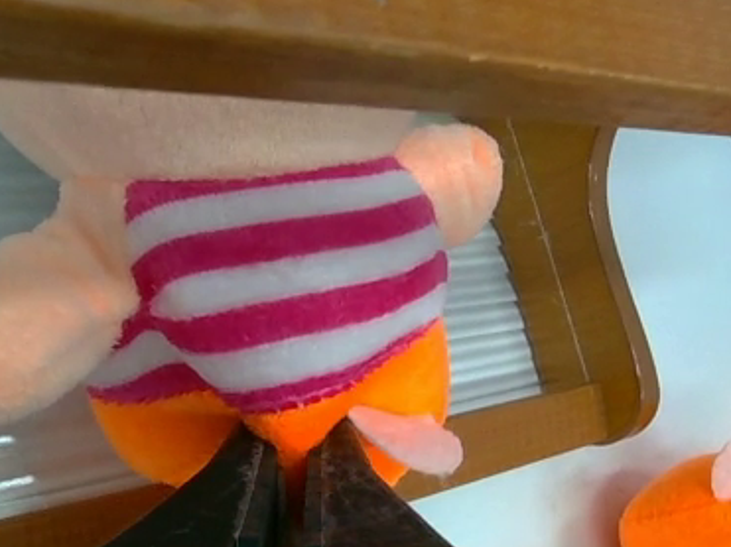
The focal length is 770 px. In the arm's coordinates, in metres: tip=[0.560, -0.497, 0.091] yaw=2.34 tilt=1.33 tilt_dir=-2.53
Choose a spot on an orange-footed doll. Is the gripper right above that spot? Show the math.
Orange-footed doll: at (235, 266)
Spot straight below the gripper: (300, 419)
Gap right in the image: about -0.030 m
Gap up in the image: about 0.011 m
Image right, in the arm's axes = (cos(yaw), sin(yaw)) = (cos(2.34), sin(2.34)) = (-0.696, 0.718)
Image up, in the arm's axes = (-sin(yaw), cos(yaw)) = (-0.718, -0.696)
Move = gap right * image right + gap up * image up = -0.030 * (-0.696, 0.718) + 0.011 * (-0.718, -0.696) = (0.013, -0.029) m
Goal = tip + move = (0.560, -0.497) + (0.013, -0.029) = (0.573, -0.526) m
Distance to move = sqrt(0.013^2 + (-0.029)^2) = 0.032 m
Lined up (within 0.02 m)? 0.032 >= 0.02, so no
